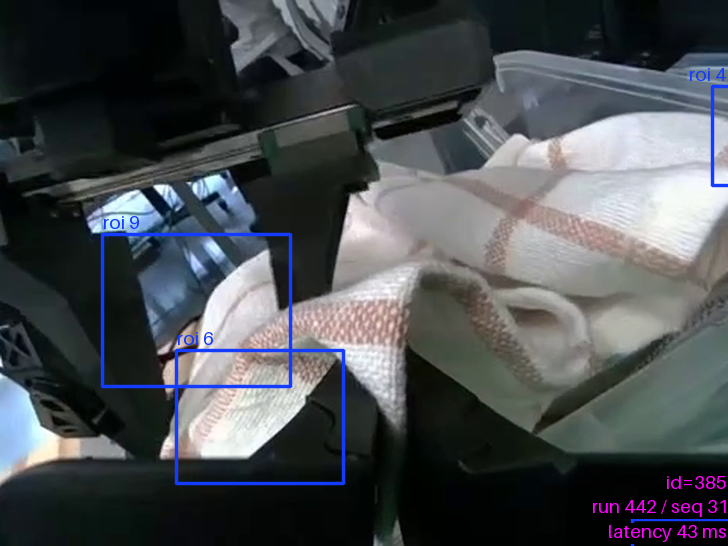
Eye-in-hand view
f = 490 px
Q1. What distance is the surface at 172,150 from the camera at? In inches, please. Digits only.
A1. 5.1

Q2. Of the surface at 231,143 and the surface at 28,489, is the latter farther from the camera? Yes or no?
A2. no

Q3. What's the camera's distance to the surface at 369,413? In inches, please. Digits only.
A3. 2.8

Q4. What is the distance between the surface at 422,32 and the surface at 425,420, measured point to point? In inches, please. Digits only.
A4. 3.1

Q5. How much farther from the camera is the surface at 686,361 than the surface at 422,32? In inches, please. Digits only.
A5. 1.4

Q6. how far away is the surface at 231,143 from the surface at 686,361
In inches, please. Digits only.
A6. 5.4

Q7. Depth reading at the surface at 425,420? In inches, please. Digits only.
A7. 2.8

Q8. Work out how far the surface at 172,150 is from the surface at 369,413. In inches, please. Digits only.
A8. 3.8

